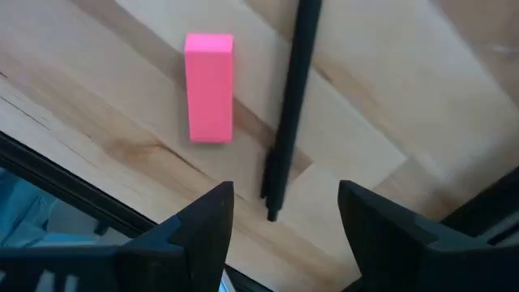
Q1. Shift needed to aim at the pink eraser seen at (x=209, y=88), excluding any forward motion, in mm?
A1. Left: 37 mm, up: 38 mm.

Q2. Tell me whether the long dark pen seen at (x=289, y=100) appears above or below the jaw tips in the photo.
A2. Above.

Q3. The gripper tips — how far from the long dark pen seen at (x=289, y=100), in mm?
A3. Roughly 45 mm.

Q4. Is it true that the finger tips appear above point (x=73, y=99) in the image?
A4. No.

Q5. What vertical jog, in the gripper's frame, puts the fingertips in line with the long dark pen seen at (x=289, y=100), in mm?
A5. Up: 31 mm.

